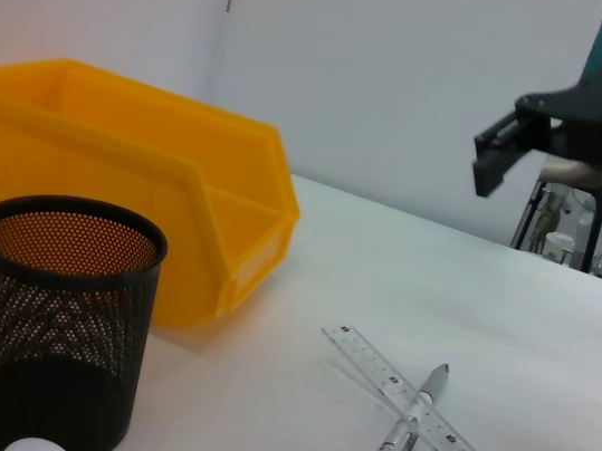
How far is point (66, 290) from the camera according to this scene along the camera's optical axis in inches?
10.91

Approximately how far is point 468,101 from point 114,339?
0.568 m

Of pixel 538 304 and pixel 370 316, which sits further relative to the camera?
pixel 538 304

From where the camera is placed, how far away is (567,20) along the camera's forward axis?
0.714 metres

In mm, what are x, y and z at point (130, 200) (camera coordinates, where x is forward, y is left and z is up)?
(412, 103, 15)

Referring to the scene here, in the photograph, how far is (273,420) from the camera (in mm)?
387

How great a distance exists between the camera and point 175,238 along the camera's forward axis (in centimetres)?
41.0

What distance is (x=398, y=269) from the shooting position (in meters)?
0.638

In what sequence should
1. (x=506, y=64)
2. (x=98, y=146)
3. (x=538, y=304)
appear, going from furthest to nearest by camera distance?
(x=506, y=64), (x=538, y=304), (x=98, y=146)

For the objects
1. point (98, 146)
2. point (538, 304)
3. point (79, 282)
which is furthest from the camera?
point (538, 304)

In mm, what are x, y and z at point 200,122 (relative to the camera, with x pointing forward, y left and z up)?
(520, 76, 78)

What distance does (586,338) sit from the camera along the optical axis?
0.596 m

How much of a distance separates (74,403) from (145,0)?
444 mm

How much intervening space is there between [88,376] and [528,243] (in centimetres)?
222.5

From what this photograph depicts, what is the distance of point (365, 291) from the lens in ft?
1.892

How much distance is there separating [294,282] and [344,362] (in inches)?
4.41

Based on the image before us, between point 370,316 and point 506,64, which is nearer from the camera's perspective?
point 370,316

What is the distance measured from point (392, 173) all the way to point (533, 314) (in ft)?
0.865

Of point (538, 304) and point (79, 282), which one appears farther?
point (538, 304)

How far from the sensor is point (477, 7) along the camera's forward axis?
2.409ft

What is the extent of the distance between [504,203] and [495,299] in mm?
195

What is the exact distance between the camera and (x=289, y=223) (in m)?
0.512

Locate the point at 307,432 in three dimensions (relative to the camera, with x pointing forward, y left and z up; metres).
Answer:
(0.384, -0.004, -0.118)
